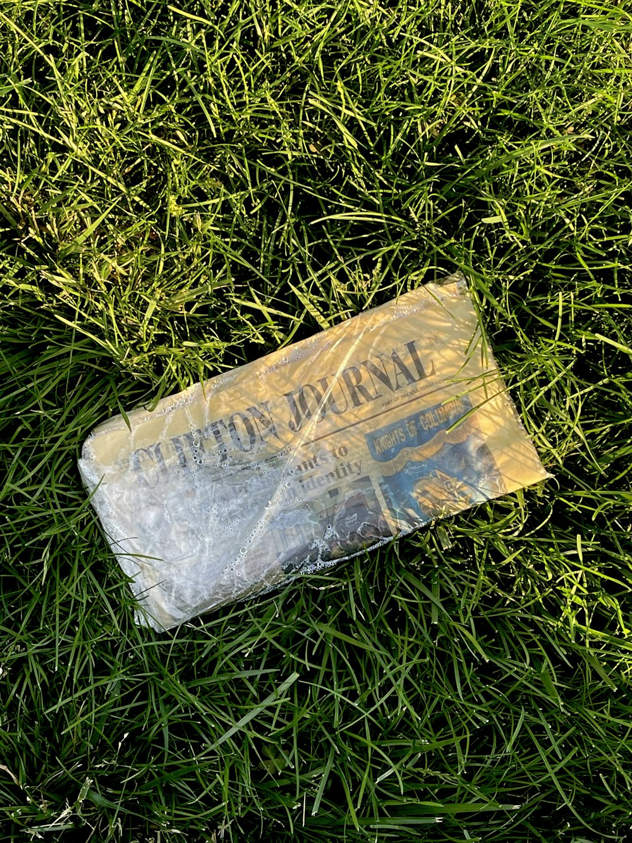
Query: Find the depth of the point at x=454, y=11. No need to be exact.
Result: around 614 millimeters
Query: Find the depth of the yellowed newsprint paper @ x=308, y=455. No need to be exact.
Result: around 616 millimeters
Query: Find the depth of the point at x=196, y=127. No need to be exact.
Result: around 619 millimeters
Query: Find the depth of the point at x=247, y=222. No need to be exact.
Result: around 621 millimeters
